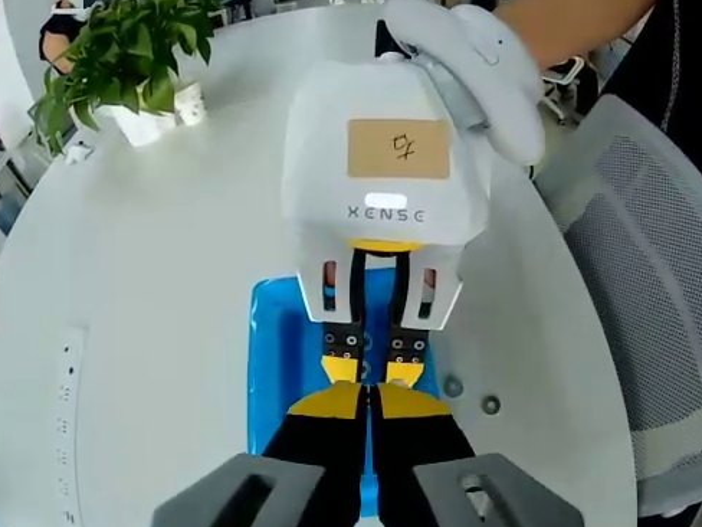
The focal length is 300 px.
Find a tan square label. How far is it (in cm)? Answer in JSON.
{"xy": [387, 149], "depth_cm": 7.0}
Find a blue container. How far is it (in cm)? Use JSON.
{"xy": [285, 340], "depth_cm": 23.5}
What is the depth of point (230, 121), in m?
0.461
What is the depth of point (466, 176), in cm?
7.2
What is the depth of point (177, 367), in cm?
22.2
